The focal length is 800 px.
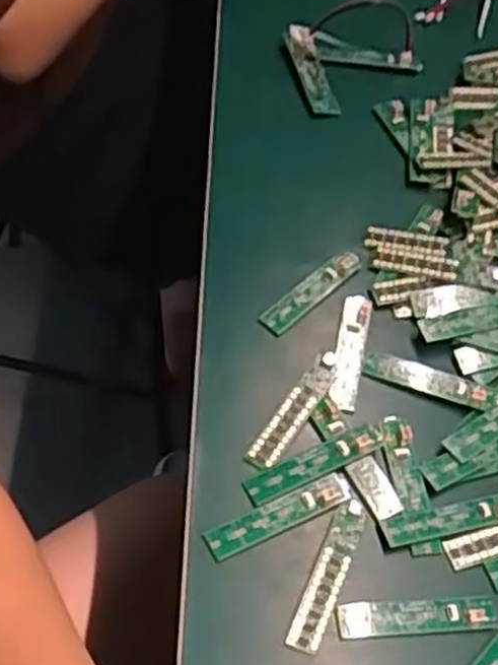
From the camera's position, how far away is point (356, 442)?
45.3 cm

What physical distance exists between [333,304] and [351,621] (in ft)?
0.680

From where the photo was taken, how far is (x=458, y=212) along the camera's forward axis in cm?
56.4

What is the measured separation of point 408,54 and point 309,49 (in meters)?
0.076

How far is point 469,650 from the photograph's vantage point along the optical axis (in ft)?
1.290

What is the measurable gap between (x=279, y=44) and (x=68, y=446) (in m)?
0.717

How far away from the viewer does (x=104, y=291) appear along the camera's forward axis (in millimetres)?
1442

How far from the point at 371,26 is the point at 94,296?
0.903m

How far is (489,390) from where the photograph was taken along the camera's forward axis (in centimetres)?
49.2

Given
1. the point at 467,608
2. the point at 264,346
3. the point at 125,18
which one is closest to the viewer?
the point at 467,608

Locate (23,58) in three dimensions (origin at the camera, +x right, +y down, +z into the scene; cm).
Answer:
(-18.9, -22.2, 70.7)

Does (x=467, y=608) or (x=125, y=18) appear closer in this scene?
(x=467, y=608)

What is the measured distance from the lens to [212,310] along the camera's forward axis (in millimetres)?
494

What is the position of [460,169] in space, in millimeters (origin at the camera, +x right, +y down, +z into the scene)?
(148, -110, 600)

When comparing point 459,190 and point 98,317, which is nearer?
point 459,190

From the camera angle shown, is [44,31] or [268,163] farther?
[44,31]

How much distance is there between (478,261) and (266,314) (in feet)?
0.480

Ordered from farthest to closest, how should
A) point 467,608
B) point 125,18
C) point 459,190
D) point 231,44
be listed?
point 125,18
point 231,44
point 459,190
point 467,608

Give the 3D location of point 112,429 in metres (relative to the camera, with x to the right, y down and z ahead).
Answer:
(-0.204, 0.147, 1.174)

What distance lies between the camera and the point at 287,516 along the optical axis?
42.5 centimetres

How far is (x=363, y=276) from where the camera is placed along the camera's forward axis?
53.6 cm

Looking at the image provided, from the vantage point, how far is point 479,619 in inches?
15.77

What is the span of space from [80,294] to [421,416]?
1.072 metres
